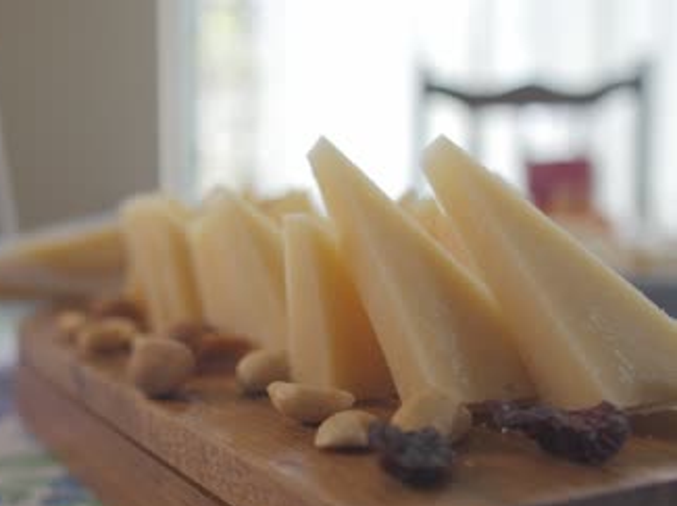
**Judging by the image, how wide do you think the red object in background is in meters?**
0.10

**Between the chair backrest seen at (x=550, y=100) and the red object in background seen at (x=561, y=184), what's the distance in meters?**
0.22

